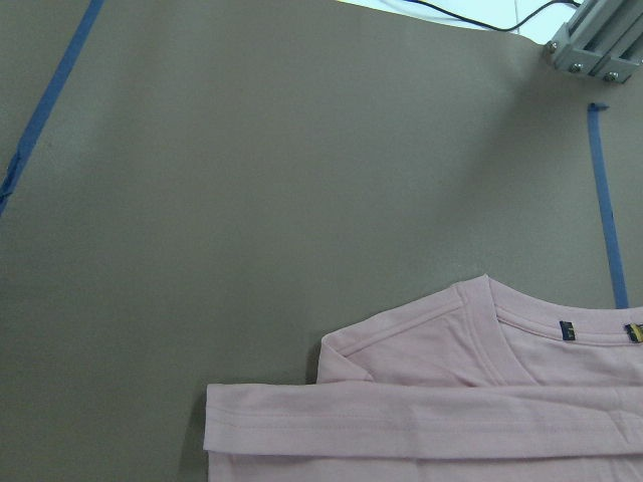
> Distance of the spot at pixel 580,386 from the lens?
11.0 in
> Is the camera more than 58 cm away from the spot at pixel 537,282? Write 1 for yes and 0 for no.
0
